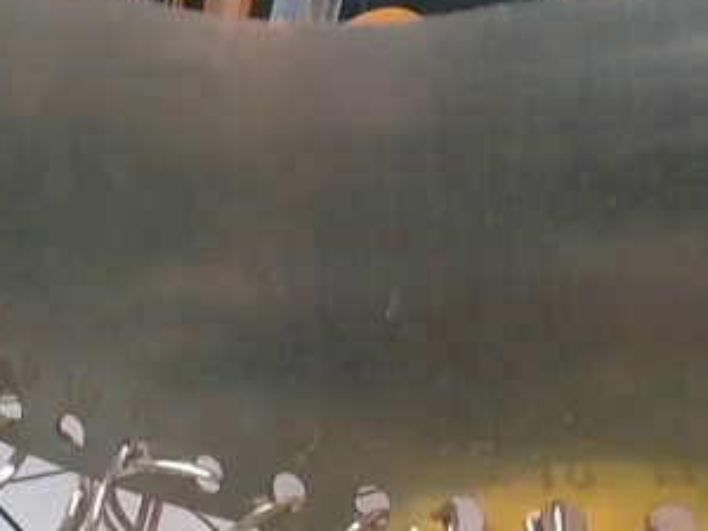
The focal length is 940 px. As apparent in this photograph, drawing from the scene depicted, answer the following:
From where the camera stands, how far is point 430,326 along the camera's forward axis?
0.286ft

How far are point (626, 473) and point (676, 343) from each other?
0.52 inches

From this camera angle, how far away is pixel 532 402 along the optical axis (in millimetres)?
85

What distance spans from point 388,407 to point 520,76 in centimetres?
3.3

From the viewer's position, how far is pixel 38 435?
0.109 m

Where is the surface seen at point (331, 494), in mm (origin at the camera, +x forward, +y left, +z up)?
(94, 2, -23)

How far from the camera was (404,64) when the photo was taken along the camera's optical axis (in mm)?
85

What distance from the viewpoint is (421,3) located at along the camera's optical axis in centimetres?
75.2

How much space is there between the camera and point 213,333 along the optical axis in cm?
9.6

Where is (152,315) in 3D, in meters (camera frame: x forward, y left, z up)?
(0.099, 0.021, -0.005)

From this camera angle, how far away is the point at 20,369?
0.107 metres

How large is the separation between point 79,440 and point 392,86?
0.180 feet

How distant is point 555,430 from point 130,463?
0.048 meters

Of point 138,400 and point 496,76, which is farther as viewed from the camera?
point 138,400

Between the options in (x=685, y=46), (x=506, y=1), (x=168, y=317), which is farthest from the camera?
(x=506, y=1)

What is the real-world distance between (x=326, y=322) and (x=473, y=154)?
22mm

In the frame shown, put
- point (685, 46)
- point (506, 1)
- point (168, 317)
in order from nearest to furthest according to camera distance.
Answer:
point (685, 46)
point (168, 317)
point (506, 1)

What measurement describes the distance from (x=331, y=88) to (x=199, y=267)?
0.075 feet

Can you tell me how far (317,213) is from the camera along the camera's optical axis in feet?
0.293

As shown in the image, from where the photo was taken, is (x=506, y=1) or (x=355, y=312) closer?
(x=355, y=312)

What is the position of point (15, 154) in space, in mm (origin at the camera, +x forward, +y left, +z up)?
(102, 36, 12)

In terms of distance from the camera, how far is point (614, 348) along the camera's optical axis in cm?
8.1

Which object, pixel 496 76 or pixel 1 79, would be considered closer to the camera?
pixel 496 76
